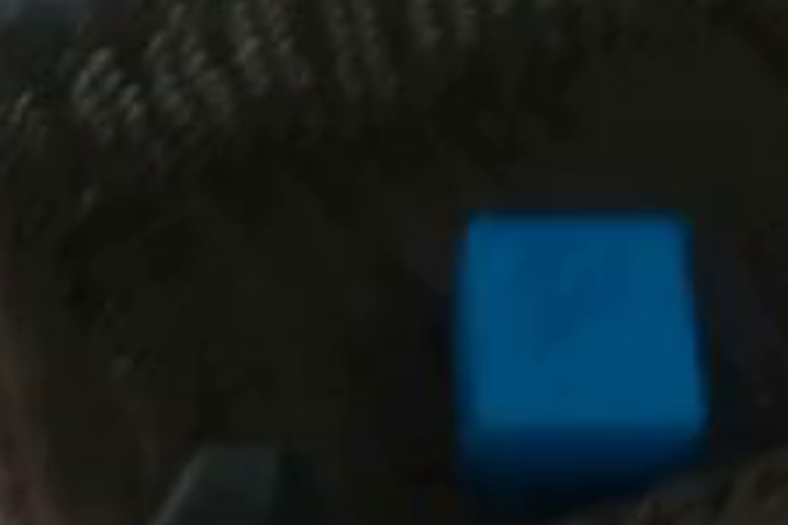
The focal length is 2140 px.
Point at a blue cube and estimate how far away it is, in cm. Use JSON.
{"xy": [579, 327], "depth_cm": 47.1}
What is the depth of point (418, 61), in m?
0.569
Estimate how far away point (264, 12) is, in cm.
54.5
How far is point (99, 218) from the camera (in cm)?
54.8
